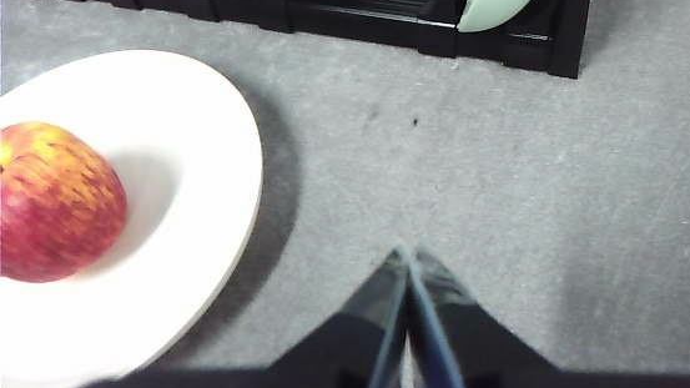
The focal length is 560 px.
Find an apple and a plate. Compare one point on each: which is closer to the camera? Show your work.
Apple: pixel (56, 201), depth ≈ 24.8 cm
Plate: pixel (187, 180), depth ≈ 30.1 cm
Compare the depths: 24.8 < 30.1
Answer: apple
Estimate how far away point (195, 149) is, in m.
0.308
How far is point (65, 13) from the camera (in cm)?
40.4
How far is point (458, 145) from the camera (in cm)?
29.5
